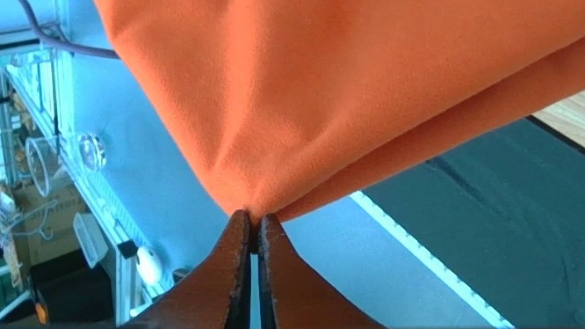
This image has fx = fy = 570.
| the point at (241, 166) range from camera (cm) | 14.9 |
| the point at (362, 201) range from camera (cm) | 41.9 |
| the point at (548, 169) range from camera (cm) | 29.9 |
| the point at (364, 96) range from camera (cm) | 16.2 |
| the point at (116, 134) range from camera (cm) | 80.8 |
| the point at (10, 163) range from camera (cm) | 144.6 |
